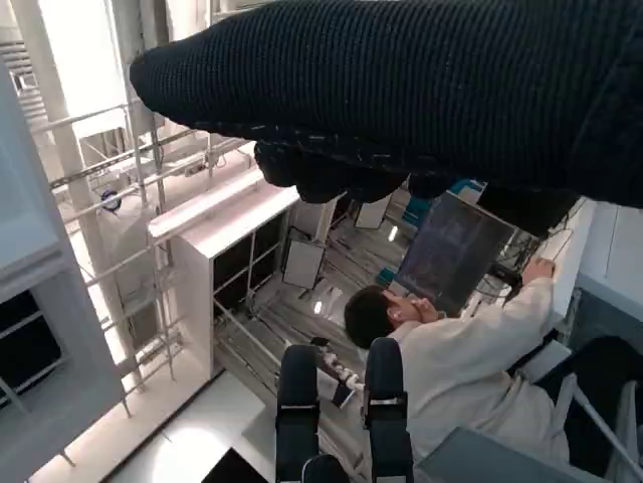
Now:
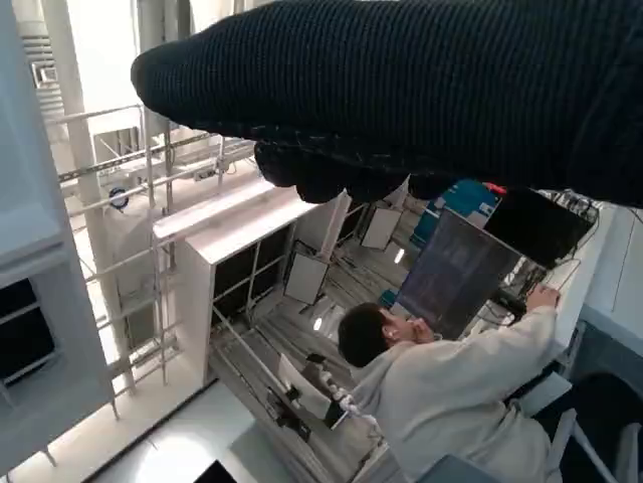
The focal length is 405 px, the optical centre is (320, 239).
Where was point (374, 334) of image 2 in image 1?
[380, 317]
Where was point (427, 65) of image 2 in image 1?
on the gripper
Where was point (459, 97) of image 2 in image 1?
on the gripper
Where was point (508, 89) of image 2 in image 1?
on the gripper
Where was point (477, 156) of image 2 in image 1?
on the gripper
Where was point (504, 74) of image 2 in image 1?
on the gripper
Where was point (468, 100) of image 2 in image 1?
on the gripper
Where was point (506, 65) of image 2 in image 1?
on the gripper
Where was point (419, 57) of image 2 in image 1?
on the gripper
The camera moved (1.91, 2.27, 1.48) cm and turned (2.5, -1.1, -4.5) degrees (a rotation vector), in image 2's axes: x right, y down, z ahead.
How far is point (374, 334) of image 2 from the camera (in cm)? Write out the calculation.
Match in image 1: (380, 317)
Lens distortion: small
Corrected for the turn = (380, 317) rotated by (-2.5, 1.1, 4.5) degrees = (381, 341)
Shift in x = 381 − 374 = 7 px, too small to triangulate
Estimated depth ≈ 116.6 cm
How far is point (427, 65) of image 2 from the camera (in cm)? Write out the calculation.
Match in image 1: it moves with the camera, so can't triangulate
Estimated depth ≈ 5.9 cm
